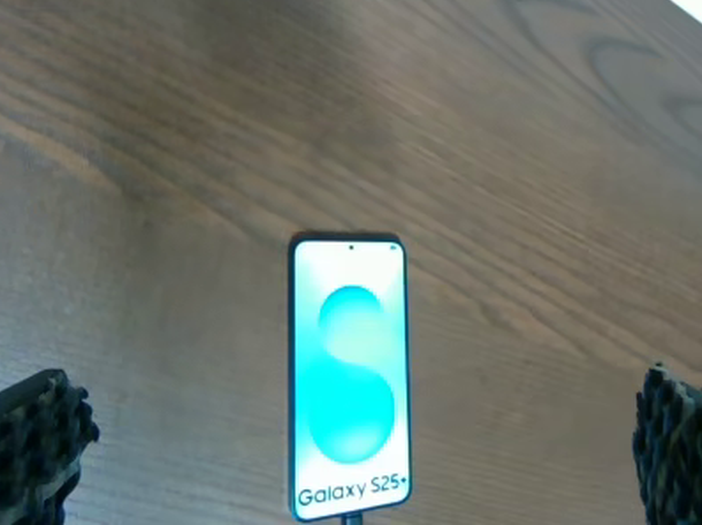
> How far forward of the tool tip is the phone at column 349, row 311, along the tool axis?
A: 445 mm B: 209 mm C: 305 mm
B
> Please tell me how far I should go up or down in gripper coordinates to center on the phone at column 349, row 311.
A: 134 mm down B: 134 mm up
A
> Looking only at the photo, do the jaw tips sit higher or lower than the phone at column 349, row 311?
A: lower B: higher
A
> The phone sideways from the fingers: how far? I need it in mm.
10 mm to the left
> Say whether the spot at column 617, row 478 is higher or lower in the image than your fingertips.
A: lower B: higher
A
